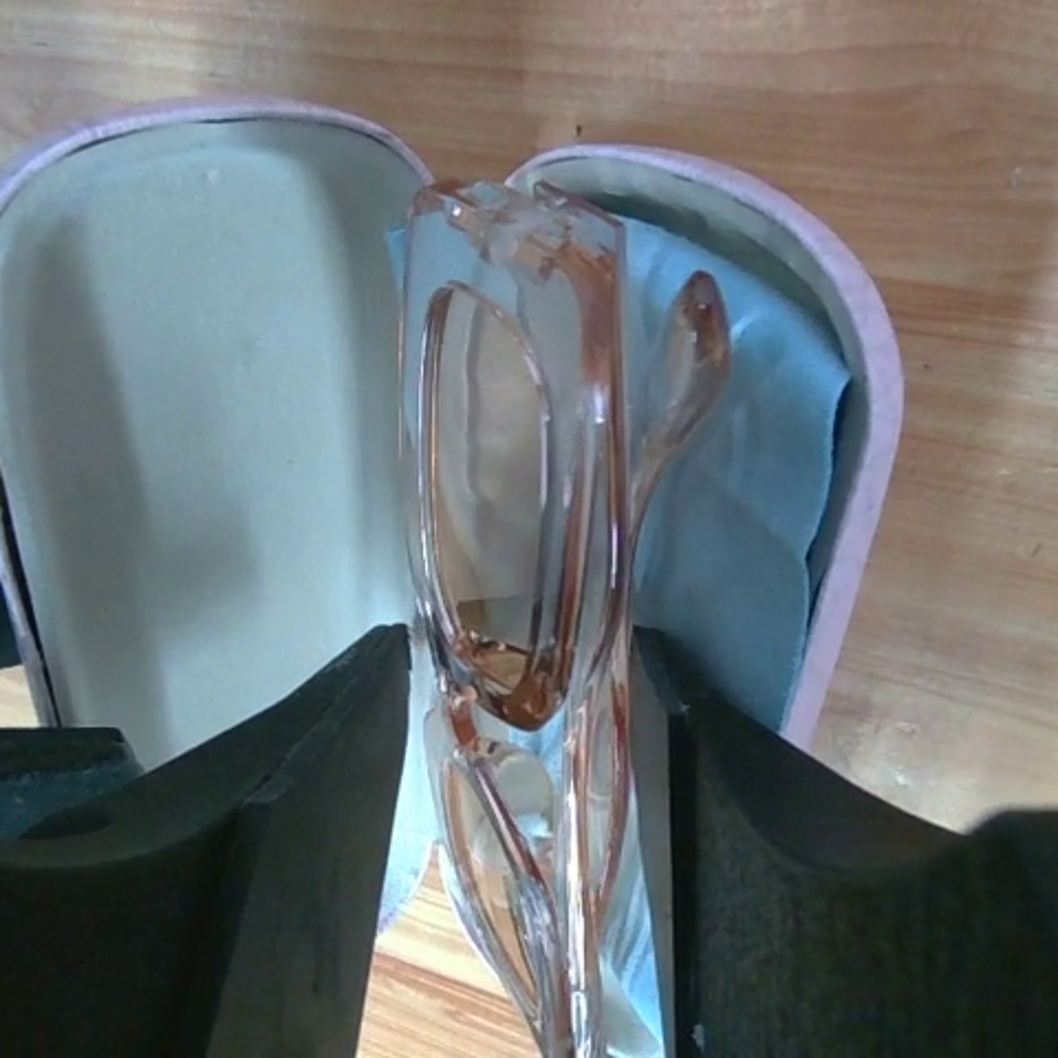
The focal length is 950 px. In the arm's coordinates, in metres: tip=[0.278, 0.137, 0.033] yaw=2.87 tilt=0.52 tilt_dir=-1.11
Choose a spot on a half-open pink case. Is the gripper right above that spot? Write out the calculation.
Half-open pink case: at (170, 276)
Going straight down, the gripper lands at: (517, 648)
Gap right in the image ~ -0.034 m
Gap up in the image ~ 0.060 m
Image right, in the arm's axes = (cos(yaw), sin(yaw)) = (cos(2.87), sin(2.87)) = (-0.963, 0.268)
Image up, in the arm's axes = (-sin(yaw), cos(yaw)) = (-0.268, -0.963)
Move = gap right * image right + gap up * image up = -0.034 * (-0.963, 0.268) + 0.060 * (-0.268, -0.963) = (0.017, -0.067) m
Goal = tip + move = (0.278, 0.137) + (0.017, -0.067) = (0.295, 0.070) m
Distance to move = sqrt(0.017**2 + (-0.067)**2) = 0.069 m
Lined up (within 0.02 m)? 0.069 >= 0.02, so no
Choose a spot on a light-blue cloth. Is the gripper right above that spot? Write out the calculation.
Light-blue cloth: at (737, 512)
Going straight down, the gripper lands at: (517, 648)
Gap right in the image ~ 0.034 m
Gap up in the image ~ 0.038 m
Image right, in the arm's axes = (cos(yaw), sin(yaw)) = (cos(2.87), sin(2.87)) = (-0.963, 0.268)
Image up, in the arm's axes = (-sin(yaw), cos(yaw)) = (-0.268, -0.963)
Move = gap right * image right + gap up * image up = 0.034 * (-0.963, 0.268) + 0.038 * (-0.268, -0.963) = (-0.043, -0.027) m
Goal = tip + move = (0.278, 0.137) + (-0.043, -0.027) = (0.235, 0.110) m
Distance to move = sqrt((-0.043)**2 + (-0.027)**2) = 0.051 m
Lined up (within 0.02 m)? 0.051 >= 0.02, so no
